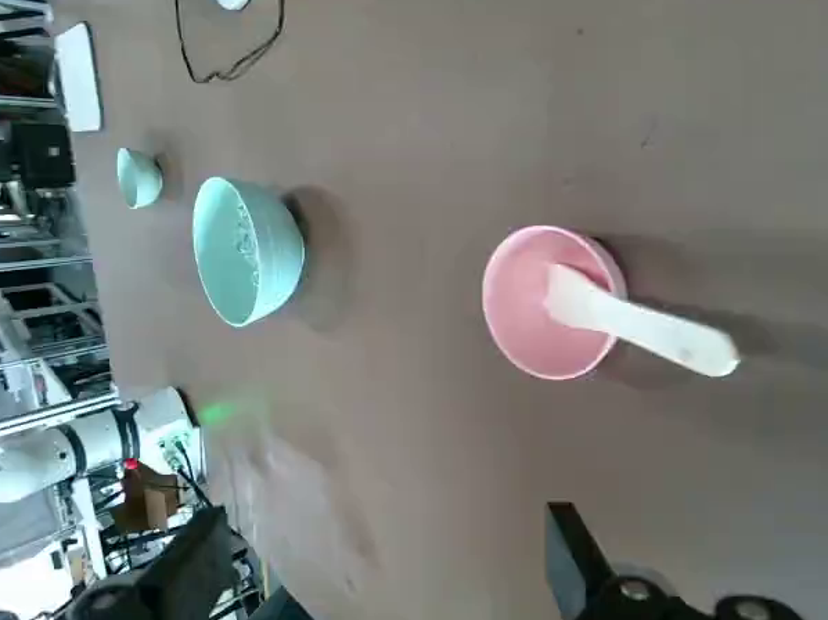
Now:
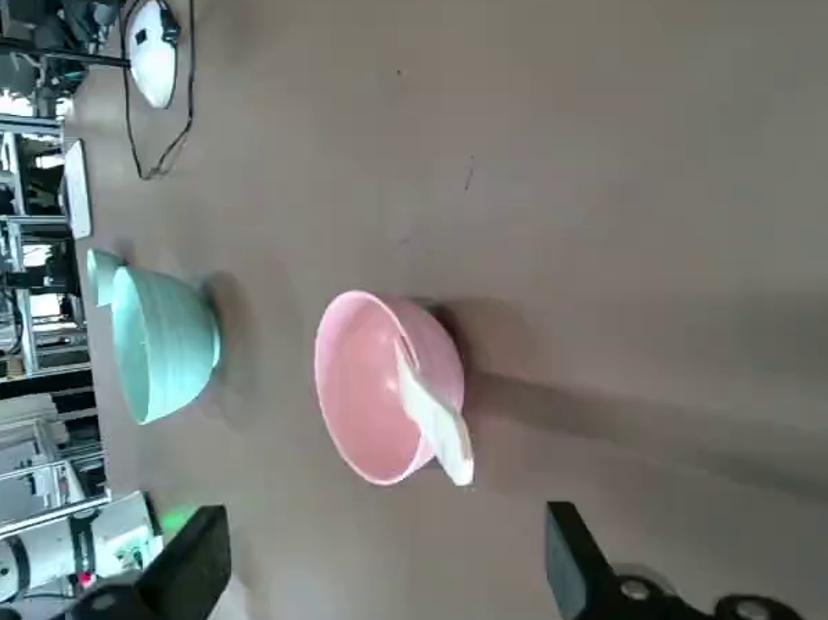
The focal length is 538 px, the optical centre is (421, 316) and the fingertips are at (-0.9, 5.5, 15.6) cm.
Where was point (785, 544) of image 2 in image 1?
out of view
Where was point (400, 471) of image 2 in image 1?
[576, 369]
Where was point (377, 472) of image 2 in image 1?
[548, 370]
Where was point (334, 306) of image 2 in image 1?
[518, 235]
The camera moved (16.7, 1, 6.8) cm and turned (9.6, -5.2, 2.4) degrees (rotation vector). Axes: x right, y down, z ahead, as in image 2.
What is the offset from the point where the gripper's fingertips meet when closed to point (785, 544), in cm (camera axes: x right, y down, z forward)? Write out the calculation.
Match in image 1: out of view, so can't triangulate
Estimated depth ≈ 20.9 cm
Right of the camera ≈ 14.3 cm
Down from the camera ≈ 9.0 cm
From the fingertips = (right, down, depth) − fingertips = (14.3, 9.0, 20.9) − (-0.9, 5.5, 15.6) = (15.2, 3.5, 5.3) cm
Is that point where the fingertips would close? no
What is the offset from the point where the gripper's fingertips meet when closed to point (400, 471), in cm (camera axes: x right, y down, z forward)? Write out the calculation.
Match in image 1: (576, 369)
Lens distortion: small
Without the rotation = (576, 369) rotated by (-9.6, 5.2, -2.4) degrees = (641, 458)
Disparity in x = 641 − 400 = 241 px
Pixels from centre = 641 − 421 = 220 px
Depth = (focal length × move right − pixels from centre × move ahead) / disparity = (538 × 16.7 − 220 × 6.8) / 241 = (8984.6 − 1496) / 241 = 7488.6 / 241 = 31.1 cm
Right of the camera = (x − centre x) × depth / focal length = (400 − 421) × 31.1 / 538 = -1.2 cm
Down from the camera = (y − centre y) × depth / focal length = (471 − 316) × 31.1 / 538 = 9.0 cm
From the fingertips = (right, down, depth) − fingertips = (-1.2, 9.0, 31.1) − (-0.9, 5.5, 15.6) = (-0.3, 3.5, 15.5) cm
Is that point where the fingertips would close? no
